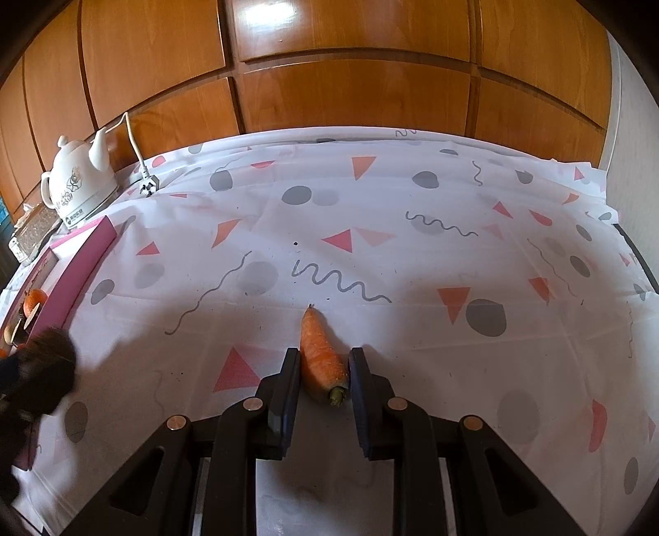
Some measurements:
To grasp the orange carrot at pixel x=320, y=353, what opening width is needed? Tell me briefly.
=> 1.8 cm or so.
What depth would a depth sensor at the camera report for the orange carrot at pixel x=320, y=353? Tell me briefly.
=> I'd say 11.6 cm.
